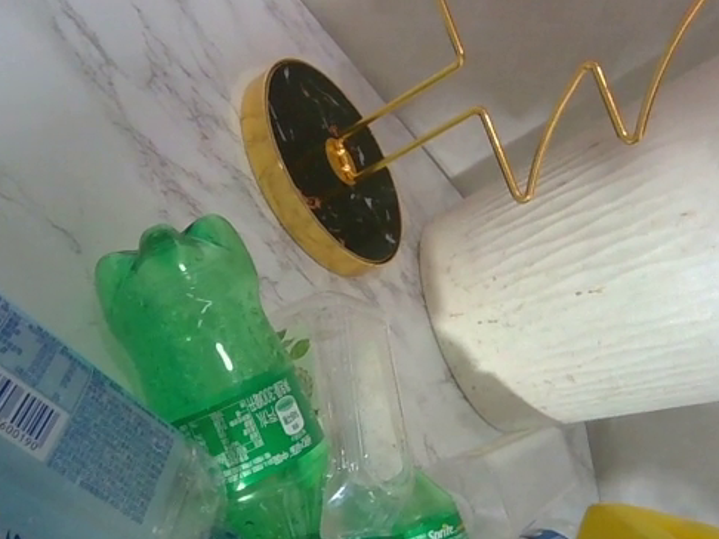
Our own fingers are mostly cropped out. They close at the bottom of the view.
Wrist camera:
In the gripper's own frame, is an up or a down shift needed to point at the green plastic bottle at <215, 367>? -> down
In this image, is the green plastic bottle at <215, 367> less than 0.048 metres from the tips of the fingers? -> no
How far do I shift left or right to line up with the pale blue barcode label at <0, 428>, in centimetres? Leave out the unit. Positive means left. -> 6.8
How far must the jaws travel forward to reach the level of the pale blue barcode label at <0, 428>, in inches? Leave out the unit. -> 1.6
